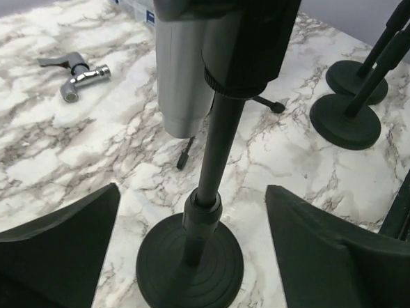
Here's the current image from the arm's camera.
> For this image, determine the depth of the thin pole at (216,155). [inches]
5.0
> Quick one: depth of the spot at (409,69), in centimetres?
55.3
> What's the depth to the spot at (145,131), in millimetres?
382
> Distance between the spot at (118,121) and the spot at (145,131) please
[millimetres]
42
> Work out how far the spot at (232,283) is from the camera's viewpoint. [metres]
0.269
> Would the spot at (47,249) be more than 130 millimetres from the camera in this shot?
Nope
